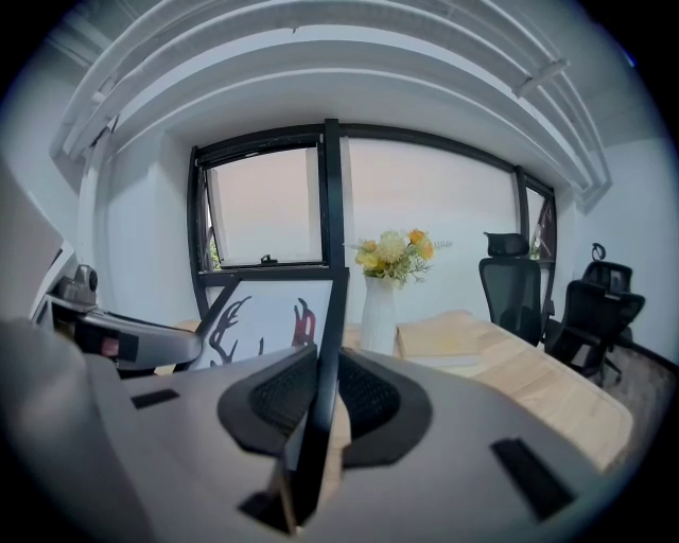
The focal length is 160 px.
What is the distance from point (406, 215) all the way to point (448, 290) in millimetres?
594

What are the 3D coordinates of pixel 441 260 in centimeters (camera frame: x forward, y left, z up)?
(94.2, -72.8, 7.3)

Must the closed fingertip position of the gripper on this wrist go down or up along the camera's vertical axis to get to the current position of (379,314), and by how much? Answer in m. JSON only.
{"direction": "down", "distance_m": 0.048}

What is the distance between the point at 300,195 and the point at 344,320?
984mm

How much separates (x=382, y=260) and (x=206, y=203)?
1178mm

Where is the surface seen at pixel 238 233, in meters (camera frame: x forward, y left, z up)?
(0.997, 0.649, 0.259)

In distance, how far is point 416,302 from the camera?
96.8 cm

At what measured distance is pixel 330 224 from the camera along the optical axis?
2.613ft

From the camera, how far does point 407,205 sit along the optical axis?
895mm

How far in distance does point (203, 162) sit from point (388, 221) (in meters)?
1.230

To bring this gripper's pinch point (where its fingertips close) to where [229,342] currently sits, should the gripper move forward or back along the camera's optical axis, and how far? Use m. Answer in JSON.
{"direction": "forward", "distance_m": 0.019}

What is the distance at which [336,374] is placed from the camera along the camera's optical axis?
0.103m

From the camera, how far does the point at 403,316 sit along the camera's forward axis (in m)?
0.977

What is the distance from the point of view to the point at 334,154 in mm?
736

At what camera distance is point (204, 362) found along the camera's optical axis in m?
0.103

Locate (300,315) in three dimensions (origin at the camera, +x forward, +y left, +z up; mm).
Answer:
(135, 27, -38)

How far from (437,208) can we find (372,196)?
1.484 ft

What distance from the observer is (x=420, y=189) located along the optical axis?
2.893 ft

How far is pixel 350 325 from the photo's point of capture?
0.608 meters

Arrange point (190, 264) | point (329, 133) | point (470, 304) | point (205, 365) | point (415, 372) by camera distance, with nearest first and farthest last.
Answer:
point (415, 372), point (205, 365), point (329, 133), point (190, 264), point (470, 304)

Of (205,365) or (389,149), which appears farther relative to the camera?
(389,149)

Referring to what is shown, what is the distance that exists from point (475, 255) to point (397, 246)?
114.0cm

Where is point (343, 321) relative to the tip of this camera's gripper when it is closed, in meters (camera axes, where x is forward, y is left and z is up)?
(0.019, -0.016, 0.012)

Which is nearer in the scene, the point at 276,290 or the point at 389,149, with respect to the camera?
the point at 276,290

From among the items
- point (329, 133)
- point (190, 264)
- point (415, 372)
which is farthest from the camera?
point (190, 264)

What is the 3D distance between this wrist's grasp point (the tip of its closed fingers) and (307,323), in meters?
0.028

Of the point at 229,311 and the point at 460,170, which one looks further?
the point at 460,170
